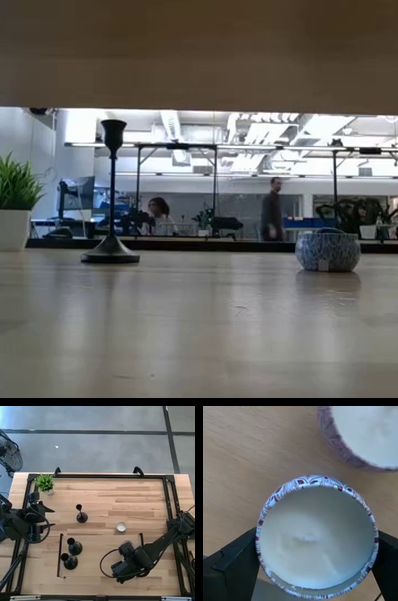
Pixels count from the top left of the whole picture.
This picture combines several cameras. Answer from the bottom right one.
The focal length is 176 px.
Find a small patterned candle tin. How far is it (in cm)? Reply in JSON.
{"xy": [316, 536], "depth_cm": 9.1}
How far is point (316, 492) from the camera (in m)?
0.083
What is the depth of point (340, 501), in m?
0.084
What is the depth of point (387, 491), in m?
0.112
